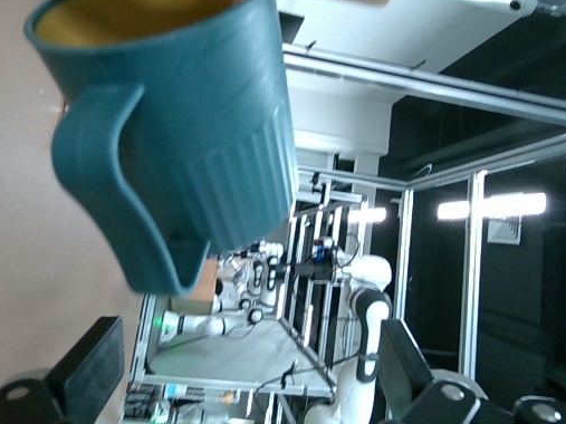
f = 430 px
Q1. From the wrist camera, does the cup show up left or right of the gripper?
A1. left

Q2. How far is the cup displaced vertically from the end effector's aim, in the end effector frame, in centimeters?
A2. up: 6.8 centimeters

